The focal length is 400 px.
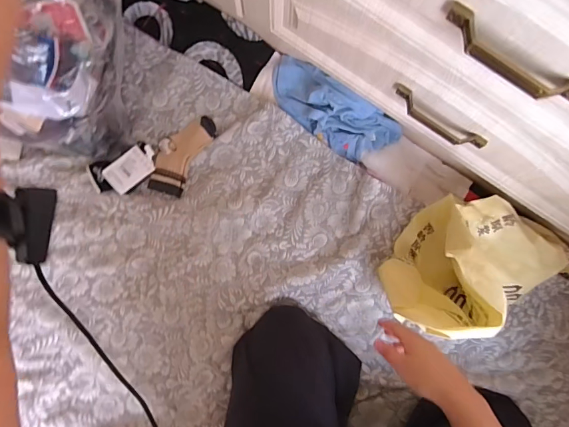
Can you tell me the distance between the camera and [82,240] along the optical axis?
767 millimetres

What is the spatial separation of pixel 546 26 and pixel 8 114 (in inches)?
28.85

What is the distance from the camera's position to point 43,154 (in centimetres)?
78.5

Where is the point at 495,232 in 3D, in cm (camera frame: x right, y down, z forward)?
(37.7, 3.5, 71.0)

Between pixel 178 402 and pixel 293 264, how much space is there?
0.34m

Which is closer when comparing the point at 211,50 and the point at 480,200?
the point at 480,200

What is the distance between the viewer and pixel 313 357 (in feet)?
2.20

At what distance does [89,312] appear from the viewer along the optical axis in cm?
76.5

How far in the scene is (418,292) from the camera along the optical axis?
2.168ft

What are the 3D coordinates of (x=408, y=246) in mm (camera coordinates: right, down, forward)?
(233, 64, 743)

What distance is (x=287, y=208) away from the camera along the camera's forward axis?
30.45 inches

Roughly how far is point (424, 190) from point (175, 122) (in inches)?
20.15

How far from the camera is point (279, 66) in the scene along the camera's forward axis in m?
0.80

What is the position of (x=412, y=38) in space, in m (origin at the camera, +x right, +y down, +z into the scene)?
(0.151, -0.205, 0.484)

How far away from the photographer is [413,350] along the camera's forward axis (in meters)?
0.50

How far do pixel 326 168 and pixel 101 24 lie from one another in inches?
17.40

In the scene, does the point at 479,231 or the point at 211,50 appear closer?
the point at 479,231

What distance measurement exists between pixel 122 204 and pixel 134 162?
0.09 meters

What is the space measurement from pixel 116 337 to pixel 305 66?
0.63 metres

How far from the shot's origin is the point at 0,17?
30.5cm
